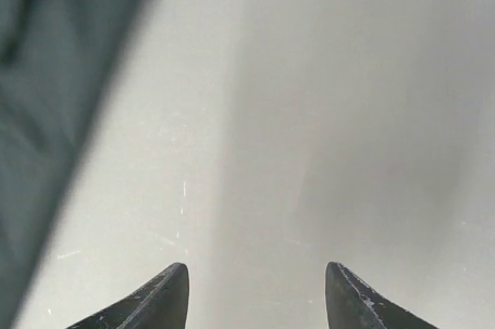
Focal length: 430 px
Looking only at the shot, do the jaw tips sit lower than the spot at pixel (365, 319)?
No.
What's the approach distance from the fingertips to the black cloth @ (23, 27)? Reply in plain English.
Approx. 163 mm.
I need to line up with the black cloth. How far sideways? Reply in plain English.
138 mm to the left.
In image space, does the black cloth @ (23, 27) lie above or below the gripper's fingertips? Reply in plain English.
The black cloth @ (23, 27) appears above the gripper's fingertips in the picture.
